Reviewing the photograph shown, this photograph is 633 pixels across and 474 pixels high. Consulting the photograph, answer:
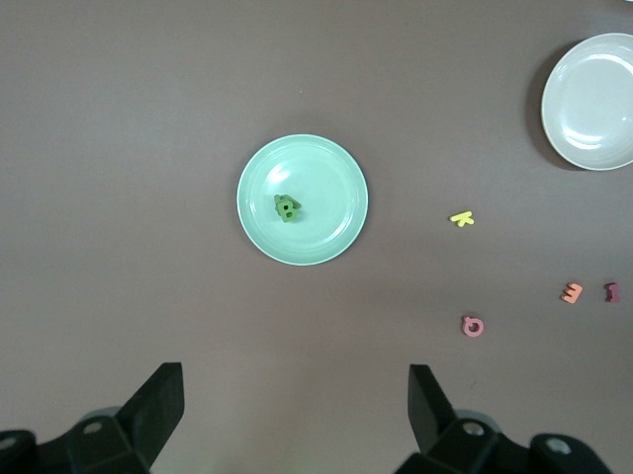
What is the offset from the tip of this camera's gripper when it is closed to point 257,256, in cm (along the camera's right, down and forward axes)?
(-9.0, -3.8, 46.0)

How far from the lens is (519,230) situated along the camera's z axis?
0.627 meters

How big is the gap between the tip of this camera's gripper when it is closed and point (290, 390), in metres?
0.535

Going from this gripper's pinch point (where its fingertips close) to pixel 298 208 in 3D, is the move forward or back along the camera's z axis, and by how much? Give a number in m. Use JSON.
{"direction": "forward", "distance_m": 0.444}

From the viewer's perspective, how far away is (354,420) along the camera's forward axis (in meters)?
0.672

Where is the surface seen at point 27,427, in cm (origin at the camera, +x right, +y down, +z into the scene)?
(-50.6, 32.2, 65.9)

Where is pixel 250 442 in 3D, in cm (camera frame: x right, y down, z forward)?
(-12.2, 35.7, 67.4)

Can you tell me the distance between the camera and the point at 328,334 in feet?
2.121

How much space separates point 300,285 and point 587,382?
537 mm

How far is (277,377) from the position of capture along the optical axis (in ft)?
2.154

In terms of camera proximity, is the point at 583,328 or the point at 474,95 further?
the point at 583,328

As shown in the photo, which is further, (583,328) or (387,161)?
(583,328)

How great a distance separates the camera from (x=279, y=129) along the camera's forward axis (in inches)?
23.45

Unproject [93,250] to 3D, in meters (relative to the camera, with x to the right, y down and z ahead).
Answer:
(-0.366, 0.015, 0.617)

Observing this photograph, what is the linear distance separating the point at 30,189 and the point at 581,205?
88.7 centimetres

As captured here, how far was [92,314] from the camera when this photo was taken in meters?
0.632

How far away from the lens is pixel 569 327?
0.654 m

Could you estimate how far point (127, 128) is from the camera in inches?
23.23

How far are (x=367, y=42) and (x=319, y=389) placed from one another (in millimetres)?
569

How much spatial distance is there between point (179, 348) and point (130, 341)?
3.28 inches

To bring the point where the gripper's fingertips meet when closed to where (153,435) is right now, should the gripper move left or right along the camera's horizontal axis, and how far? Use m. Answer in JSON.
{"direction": "left", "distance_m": 0.044}

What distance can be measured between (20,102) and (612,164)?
0.924 m

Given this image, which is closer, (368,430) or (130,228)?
(130,228)

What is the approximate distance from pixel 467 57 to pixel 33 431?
952mm

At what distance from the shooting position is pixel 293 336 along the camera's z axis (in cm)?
64.6
